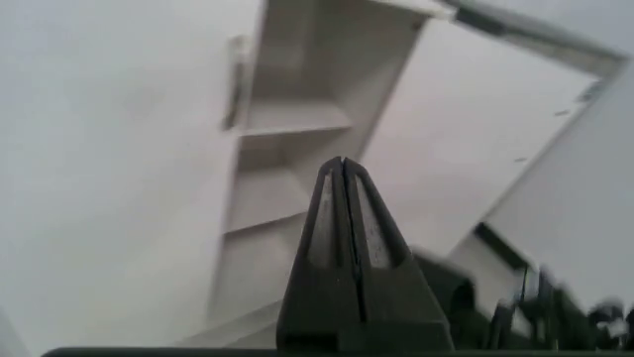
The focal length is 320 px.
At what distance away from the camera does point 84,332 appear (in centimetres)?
31.3

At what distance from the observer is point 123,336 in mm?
356

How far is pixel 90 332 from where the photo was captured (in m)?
0.32

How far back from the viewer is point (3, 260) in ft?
0.75
